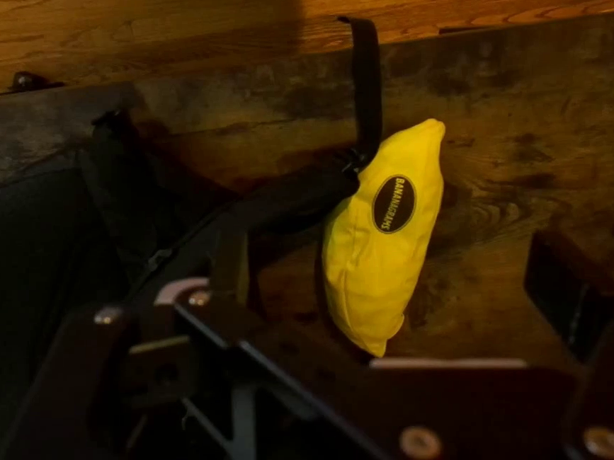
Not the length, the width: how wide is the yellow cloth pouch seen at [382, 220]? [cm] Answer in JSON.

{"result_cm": 8.2}

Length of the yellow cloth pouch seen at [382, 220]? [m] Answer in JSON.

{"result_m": 0.182}

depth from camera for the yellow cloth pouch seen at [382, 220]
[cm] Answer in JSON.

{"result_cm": 40.8}

